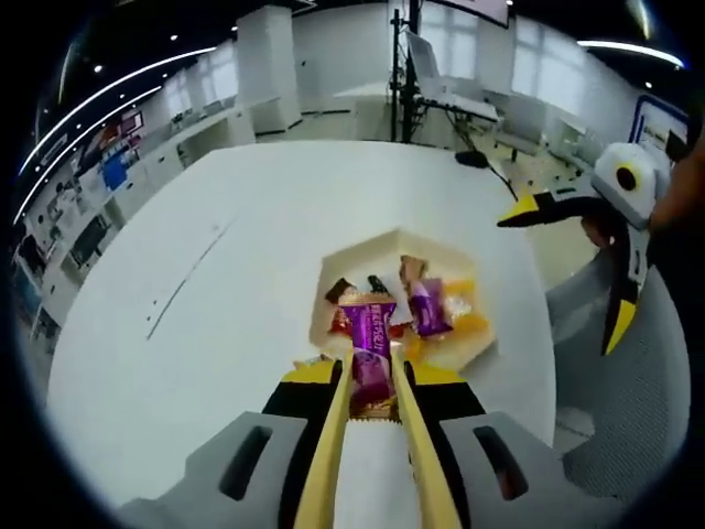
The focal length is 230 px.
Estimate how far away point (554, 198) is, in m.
0.175
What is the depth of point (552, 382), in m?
0.188
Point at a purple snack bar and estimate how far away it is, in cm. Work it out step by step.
Pixel: (424, 302)
Endpoints: (412, 311), (442, 304)
Apparent span = √((442 − 412)² + (311 − 304)²) = 31 px
Real span ≈ 3.4 cm
Distance from the camera = focal length × real span / apparent span = 230 × 3.4 / 31 = 25.2 cm
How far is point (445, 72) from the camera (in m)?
2.905
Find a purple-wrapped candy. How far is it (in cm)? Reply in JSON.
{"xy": [368, 311], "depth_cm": 14.9}
